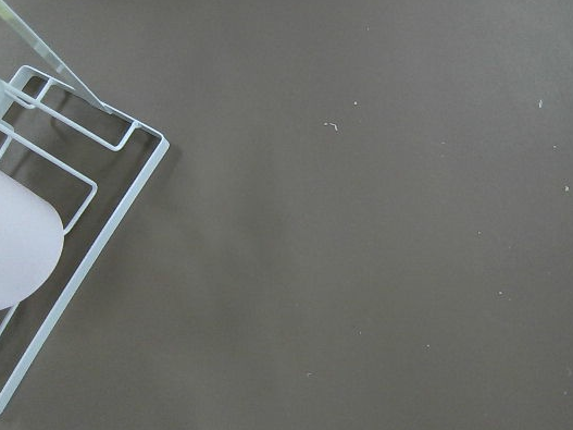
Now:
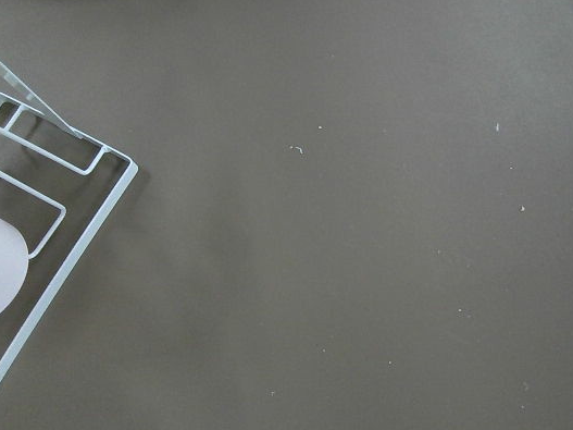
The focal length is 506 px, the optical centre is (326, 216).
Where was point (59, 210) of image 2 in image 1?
[90, 186]
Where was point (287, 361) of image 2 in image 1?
[322, 342]
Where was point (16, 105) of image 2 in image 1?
[45, 79]
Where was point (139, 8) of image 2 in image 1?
out of view
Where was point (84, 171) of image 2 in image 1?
[115, 147]
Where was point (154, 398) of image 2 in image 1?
[188, 377]
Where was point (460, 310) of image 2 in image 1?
[500, 293]
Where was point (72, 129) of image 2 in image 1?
[102, 103]
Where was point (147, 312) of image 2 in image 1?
[180, 291]
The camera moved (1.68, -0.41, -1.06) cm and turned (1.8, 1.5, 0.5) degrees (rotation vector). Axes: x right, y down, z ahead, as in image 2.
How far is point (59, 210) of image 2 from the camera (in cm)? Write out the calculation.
Match in image 1: (90, 186)
Lens distortion: small
Corrected for the turn = (90, 186) rotated by (-1.8, -1.5, -0.5) degrees = (74, 204)
Shift in x = 74 − 59 = 15 px
Pixels from centre = 74 − 326 = -252 px
Depth = (focal length × move right − pixels from centre × move ahead) / shift = (506 × 1.68 − (-252) × (-1.06)) / 15 = (850.08 − 267.12) / 15 = 582.96 / 15 = 38.9 cm
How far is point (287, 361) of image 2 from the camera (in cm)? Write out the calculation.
Match in image 1: (322, 342)
Lens distortion: small
Corrected for the turn = (322, 342) rotated by (-1.8, -1.5, -0.5) degrees = (310, 359)
Shift in x = 310 − 287 = 23 px
Pixels from centre = 310 − 326 = -16 px
Depth = (focal length × move right − pixels from centre × move ahead) / shift = (506 × 1.68 − (-16) × (-1.06)) / 23 = (850.08 − 16.96) / 23 = 833.12 / 23 = 36.2 cm
